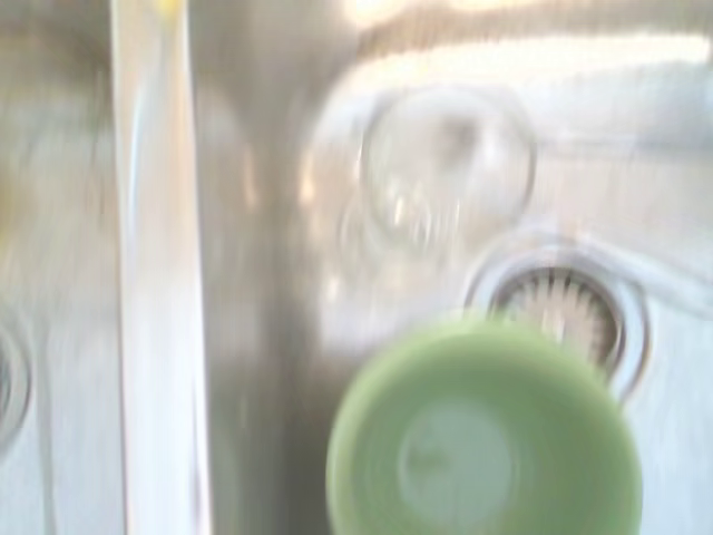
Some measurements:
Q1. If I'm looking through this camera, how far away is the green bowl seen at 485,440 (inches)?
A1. 16.3 inches

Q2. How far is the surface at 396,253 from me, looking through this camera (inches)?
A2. 17.2 inches

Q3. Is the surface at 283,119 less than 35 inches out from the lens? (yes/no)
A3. Yes

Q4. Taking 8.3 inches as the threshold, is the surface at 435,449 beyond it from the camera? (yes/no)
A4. Yes

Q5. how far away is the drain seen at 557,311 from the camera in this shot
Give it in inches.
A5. 17.2 inches

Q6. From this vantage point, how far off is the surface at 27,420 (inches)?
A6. 16.6 inches

